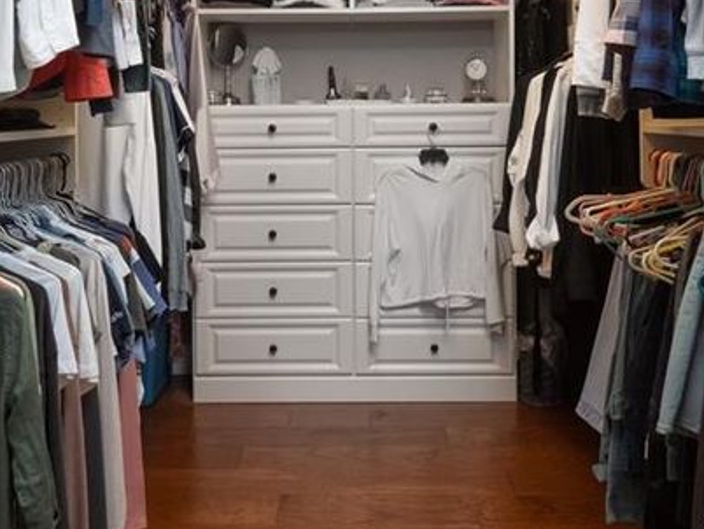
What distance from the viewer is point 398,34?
3.43 m

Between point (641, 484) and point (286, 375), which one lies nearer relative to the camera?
point (641, 484)

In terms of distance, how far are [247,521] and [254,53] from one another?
1.91 meters

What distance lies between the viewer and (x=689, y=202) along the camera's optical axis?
6.77 feet

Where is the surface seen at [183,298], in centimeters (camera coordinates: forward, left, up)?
(252, 51, -9)

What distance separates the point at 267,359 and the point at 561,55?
1.64 meters

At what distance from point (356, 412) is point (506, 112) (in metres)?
1.23

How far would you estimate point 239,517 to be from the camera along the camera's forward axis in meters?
2.36

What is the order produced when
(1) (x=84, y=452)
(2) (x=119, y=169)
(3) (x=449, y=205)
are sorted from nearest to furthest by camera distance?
(1) (x=84, y=452) → (2) (x=119, y=169) → (3) (x=449, y=205)

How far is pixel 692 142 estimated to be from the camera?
226 centimetres

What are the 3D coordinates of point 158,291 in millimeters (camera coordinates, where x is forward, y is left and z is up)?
(2156, 497, -58)

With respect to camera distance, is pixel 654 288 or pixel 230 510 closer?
pixel 654 288

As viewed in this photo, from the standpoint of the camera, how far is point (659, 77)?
132 centimetres

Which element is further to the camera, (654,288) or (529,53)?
(529,53)

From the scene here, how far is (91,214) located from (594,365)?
5.01ft

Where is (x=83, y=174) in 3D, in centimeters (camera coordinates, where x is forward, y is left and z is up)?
(238, 78, 27)

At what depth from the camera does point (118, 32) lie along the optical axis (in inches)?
68.1

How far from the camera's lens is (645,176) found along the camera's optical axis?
2.39 metres

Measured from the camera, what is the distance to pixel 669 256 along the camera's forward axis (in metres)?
1.80

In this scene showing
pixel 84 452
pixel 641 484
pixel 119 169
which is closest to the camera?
pixel 84 452

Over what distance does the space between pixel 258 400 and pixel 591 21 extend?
6.61 feet

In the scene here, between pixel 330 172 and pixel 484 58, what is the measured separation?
889 mm

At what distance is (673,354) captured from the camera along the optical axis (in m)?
1.59
